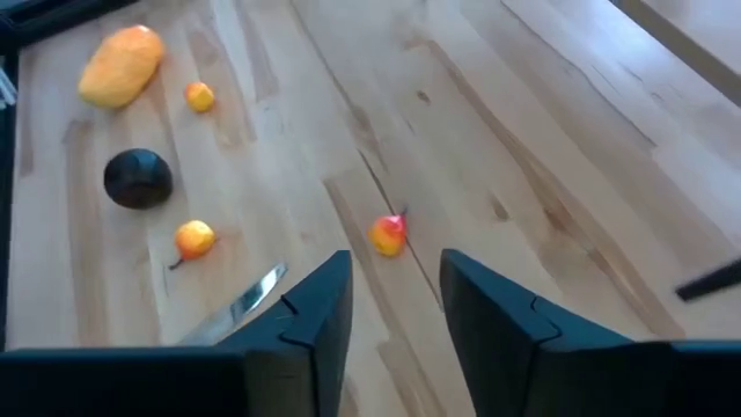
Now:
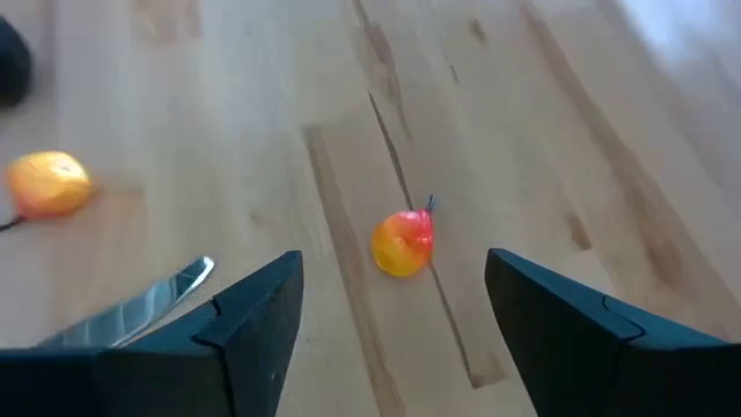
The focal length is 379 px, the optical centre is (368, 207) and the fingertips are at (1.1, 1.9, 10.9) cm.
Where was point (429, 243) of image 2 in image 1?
[405, 232]
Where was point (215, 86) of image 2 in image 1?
[268, 166]
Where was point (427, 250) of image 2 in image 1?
[405, 236]
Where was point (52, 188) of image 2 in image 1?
[198, 240]
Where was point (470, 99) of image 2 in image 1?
[423, 141]
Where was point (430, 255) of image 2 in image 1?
[407, 238]
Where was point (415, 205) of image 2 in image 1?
[396, 211]
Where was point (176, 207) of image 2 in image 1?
[260, 239]
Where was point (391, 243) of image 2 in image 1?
[384, 236]
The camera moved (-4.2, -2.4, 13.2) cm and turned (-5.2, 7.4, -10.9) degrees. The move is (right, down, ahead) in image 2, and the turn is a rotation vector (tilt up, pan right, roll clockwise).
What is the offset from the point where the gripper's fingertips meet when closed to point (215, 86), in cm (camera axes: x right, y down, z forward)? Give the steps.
Match in image 1: (268, 166)
Lens distortion: small, but the shift is too small to rely on once the turn is undone
Estimated depth ≈ 22.3 cm
Right of the camera = (x - centre x) × depth / focal length = (215 - 368) × 22.3 / 379 = -9.0 cm
Down from the camera = (y - centre y) × depth / focal length = (86 - 207) × 22.3 / 379 = -7.1 cm
From the fingertips = (right, down, depth) - fingertips = (-9.0, -7.1, 22.3) - (1.1, 1.9, 10.9) = (-10.1, -9.0, 11.4) cm
Would the fingertips close on that exact spot? no
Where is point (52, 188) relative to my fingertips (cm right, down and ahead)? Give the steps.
Match in image 1: (198, 240)
Lens distortion: small
Without the rotation = (198, 240) rotated by (5.2, -7.4, 10.9) degrees = (135, 167)
Parallax in x = 135 - 52 = 83 px
Pixels from centre = 135 - 368 = -233 px
Depth = (focal length × move right - pixels from centre × move ahead) / parallax = (379 × (-4.2) - (-233) × 13.2) / 83 = (-1591.8 - (-3075.6)) / 83 = 1483.8 / 83 = 17.9 cm
Right of the camera ≈ -15.1 cm
Down from the camera ≈ -0.9 cm
From the fingertips = (right, down, depth) - fingertips = (-15.1, -0.9, 17.9) - (1.1, 1.9, 10.9) = (-16.2, -2.8, 7.0) cm
Would the fingertips close on that exact spot? no
